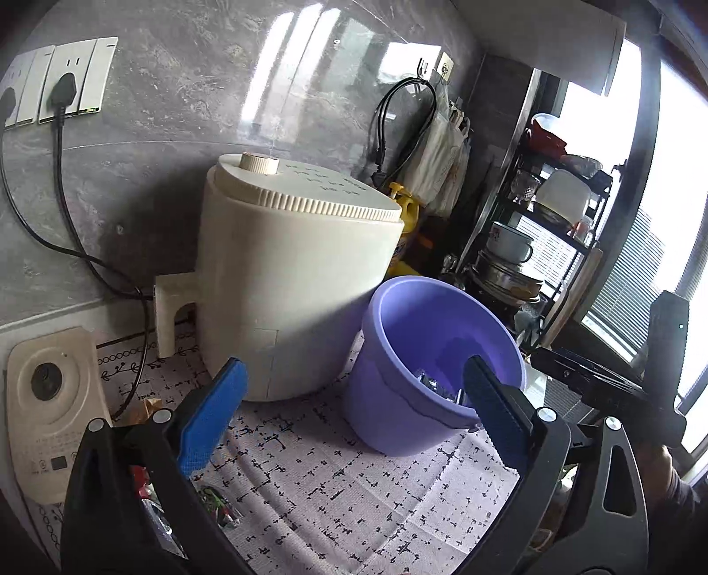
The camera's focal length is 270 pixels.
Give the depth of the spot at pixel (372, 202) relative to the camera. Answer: 25.0 cm.
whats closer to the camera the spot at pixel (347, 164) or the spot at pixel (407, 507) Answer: The spot at pixel (407, 507).
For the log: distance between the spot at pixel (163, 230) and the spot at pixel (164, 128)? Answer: 13.9 cm.
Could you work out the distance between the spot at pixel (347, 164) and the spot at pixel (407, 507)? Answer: 56.2 cm.
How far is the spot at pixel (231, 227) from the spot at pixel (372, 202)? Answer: 13.1 cm.
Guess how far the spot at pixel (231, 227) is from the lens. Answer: 19.1 cm.
